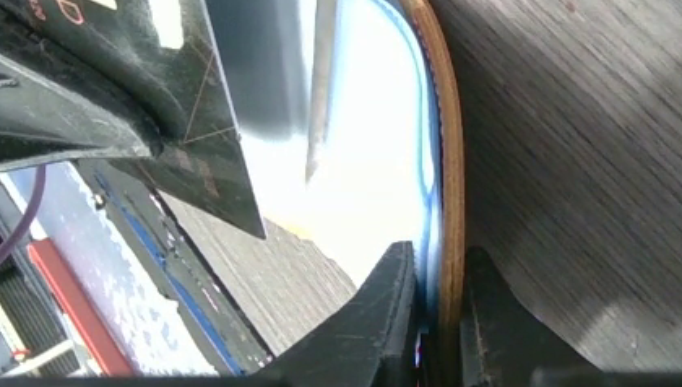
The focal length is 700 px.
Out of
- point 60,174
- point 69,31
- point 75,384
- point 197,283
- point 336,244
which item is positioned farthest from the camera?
point 60,174

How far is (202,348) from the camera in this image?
1.454 ft

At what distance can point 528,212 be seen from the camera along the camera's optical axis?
0.452ft

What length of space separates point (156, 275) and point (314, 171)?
0.289 metres

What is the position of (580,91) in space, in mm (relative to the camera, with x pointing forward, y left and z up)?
(112, -40, 17)

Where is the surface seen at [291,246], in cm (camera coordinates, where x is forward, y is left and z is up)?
(25.5, 1.6, -1.9)

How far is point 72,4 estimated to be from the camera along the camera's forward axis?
15.2cm

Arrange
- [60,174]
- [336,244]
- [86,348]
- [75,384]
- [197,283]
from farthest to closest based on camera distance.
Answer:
[86,348] → [60,174] → [197,283] → [336,244] → [75,384]

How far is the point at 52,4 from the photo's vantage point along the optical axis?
0.511 ft

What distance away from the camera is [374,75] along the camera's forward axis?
0.151 meters

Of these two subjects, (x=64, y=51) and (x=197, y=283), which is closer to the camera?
(x=64, y=51)

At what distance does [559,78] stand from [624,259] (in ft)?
0.115

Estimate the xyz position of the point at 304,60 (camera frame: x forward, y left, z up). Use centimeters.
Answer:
(16.3, 0.8, 3.0)

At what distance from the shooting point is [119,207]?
44.9 centimetres

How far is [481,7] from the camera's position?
0.404ft

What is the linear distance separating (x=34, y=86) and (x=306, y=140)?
0.062m

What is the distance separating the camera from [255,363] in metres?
0.375

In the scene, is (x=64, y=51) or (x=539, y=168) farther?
(x=64, y=51)

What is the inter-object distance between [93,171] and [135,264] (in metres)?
0.069

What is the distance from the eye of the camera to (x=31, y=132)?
193 mm

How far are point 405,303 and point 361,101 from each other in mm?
64

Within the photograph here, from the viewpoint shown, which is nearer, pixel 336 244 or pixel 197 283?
pixel 336 244
